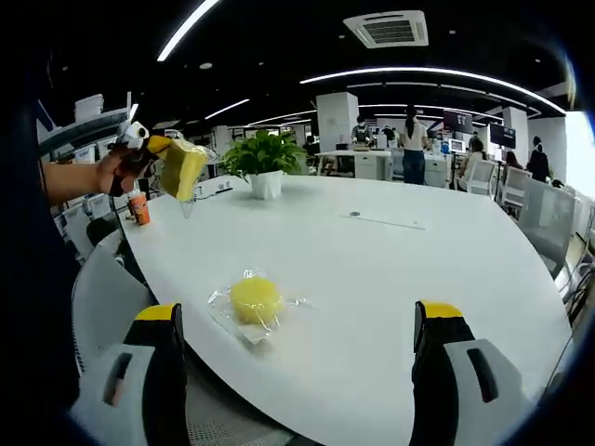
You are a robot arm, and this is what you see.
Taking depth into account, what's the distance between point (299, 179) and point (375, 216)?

approximately 29.4 in

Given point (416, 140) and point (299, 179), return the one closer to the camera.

point (299, 179)

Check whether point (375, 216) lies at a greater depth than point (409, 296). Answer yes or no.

yes

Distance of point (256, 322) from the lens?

approximately 10.5 in

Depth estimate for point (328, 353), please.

approximately 8.5 in

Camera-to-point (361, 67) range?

approximately 114.6 in

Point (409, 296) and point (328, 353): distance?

approximately 6.9 in

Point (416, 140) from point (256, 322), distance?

approximately 109.5 in

